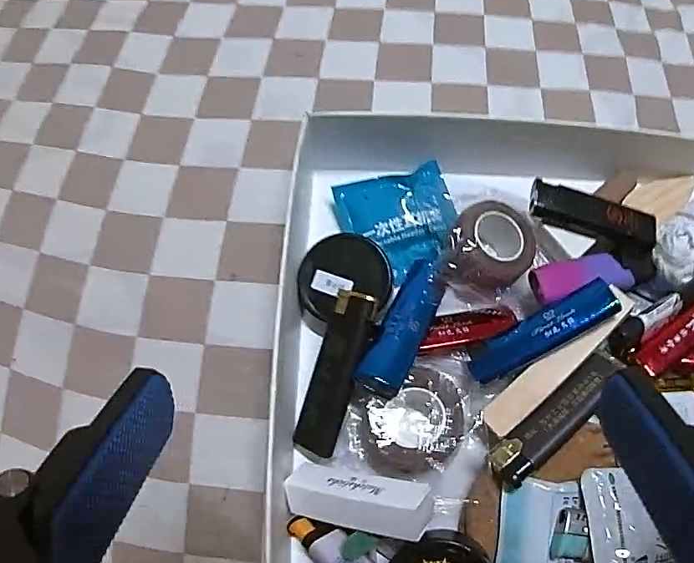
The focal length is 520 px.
Q1. Along the viewing direction, how far away is the spot at pixel (97,217)?
A. 49.1 centimetres
B. 17.4 centimetres
C. 29.3 centimetres
A1. C

Q2. Please estimate how far the spot at pixel (337,554) lies from the spot at pixel (97,217).
A. 16.3 centimetres
B. 33.8 centimetres
C. 23.5 centimetres
D. 11.3 centimetres
A2. C

Q3. how far apart the spot at pixel (316,36) and the spot at pixel (1,330)
A. 17.9 centimetres
B. 29.8 centimetres
C. 49.4 centimetres
A3. B

